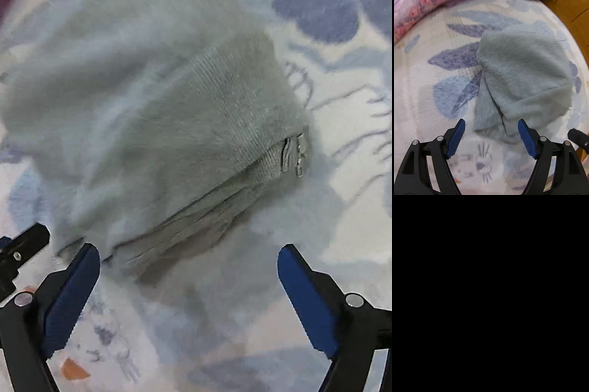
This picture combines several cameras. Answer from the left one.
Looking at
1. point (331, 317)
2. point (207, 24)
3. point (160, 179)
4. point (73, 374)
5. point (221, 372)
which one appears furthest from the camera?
point (73, 374)

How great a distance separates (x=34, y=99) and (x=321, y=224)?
27.2 centimetres

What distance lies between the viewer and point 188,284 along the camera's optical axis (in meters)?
0.230

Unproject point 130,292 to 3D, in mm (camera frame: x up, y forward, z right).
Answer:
(-99, 250, -66)

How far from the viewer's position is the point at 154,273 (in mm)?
239

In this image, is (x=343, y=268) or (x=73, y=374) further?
(x=73, y=374)

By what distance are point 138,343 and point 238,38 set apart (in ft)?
0.976

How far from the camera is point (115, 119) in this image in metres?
0.174

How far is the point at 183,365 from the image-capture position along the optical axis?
23.7cm

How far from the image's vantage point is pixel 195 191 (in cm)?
18.0

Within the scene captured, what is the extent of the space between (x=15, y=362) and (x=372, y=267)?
0.241m

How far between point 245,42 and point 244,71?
2.0cm

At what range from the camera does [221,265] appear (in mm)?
220

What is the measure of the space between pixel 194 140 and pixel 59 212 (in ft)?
0.526

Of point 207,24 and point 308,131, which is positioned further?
point 308,131

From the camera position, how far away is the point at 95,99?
0.179 m

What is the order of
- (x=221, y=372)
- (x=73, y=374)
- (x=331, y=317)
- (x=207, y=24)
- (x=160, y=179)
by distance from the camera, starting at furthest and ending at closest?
(x=73, y=374) → (x=221, y=372) → (x=160, y=179) → (x=207, y=24) → (x=331, y=317)

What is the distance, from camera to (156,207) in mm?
188

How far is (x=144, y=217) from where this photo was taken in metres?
0.192

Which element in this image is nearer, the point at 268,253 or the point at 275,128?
the point at 275,128

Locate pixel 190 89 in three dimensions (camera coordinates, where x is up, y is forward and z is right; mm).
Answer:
(66, 154, -3)

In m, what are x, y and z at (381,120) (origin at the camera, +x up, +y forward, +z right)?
(0.060, 0.172, 0.157)

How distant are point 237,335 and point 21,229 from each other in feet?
0.978
